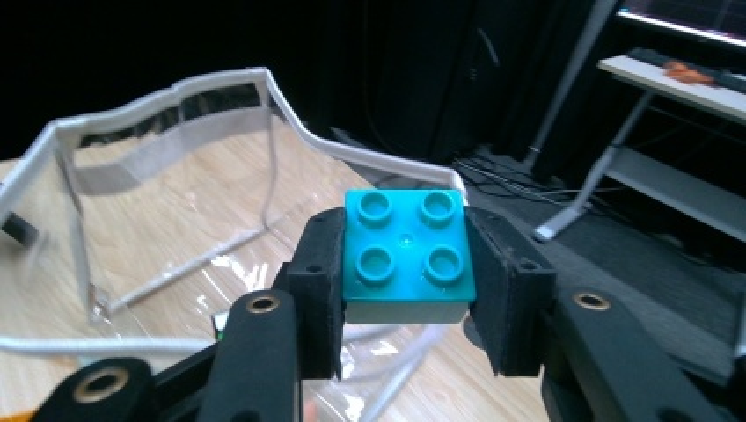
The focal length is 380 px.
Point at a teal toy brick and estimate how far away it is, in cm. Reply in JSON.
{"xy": [407, 275], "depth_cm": 9.2}
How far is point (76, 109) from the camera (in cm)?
102.3
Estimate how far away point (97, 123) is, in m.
0.222
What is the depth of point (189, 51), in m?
1.217
